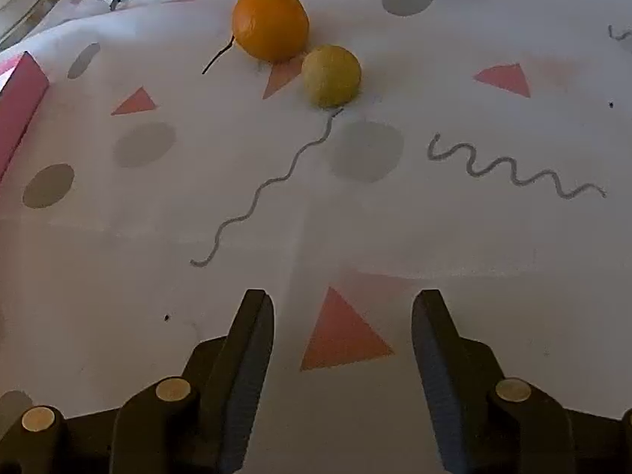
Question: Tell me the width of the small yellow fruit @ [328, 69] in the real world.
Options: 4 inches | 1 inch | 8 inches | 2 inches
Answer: 1 inch

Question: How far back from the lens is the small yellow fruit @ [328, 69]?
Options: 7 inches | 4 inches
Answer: 7 inches

